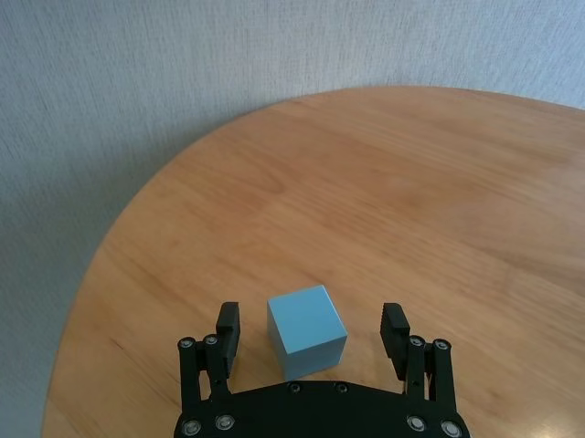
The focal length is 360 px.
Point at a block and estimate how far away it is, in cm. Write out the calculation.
Position in the image: (306, 329)
Opposite edges: (294, 292), (321, 369)
Apparent size = sqrt((321 - 294)^2 + (369 - 292)^2) = 82 px
Real size: about 4.1 cm
Distance from the camera = focal length * real size / apparent size = 360 * 4.1 / 82 = 18.0 cm
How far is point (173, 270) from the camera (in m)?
0.23
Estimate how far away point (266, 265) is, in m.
0.23
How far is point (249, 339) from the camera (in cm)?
19.3
